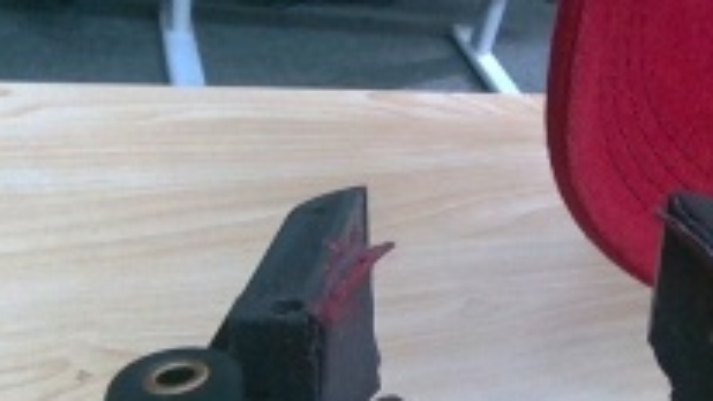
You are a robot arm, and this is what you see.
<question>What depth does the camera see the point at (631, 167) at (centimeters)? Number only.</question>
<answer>14.4</answer>
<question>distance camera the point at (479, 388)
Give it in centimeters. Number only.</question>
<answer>30.4</answer>
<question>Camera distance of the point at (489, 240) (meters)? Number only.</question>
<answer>0.385</answer>
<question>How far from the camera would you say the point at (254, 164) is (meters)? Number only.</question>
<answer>0.400</answer>
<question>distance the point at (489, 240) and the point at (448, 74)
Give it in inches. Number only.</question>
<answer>59.6</answer>
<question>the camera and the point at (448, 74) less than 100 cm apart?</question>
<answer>no</answer>
